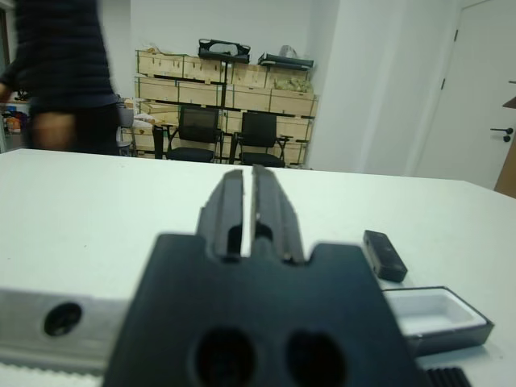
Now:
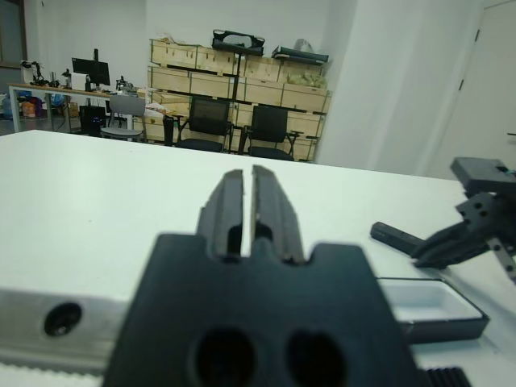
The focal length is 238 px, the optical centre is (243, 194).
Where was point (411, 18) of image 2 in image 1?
[391, 22]
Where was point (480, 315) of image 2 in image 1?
[484, 322]
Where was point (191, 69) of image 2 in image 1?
[178, 78]
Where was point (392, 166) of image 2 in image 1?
[381, 166]
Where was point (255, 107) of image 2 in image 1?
[244, 114]
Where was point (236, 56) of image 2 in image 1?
[223, 64]
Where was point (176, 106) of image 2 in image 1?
[165, 116]
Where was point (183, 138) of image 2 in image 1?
[173, 147]
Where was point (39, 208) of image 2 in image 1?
[31, 234]
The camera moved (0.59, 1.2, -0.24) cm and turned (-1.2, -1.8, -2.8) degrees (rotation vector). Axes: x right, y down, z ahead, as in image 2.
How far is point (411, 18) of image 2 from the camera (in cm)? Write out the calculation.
Match in image 1: (391, 22)
Lens distortion: small
Corrected for the turn = (391, 22) rotated by (1.2, 1.8, 2.8) degrees = (413, 18)
Parallax in x = 413 - 411 = 2 px, too small to triangulate
Estimated depth ≈ 226.3 cm
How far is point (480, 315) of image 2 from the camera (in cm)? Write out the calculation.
Match in image 1: (484, 322)
Lens distortion: too large to triangulate
Estimated depth ≈ 17.7 cm
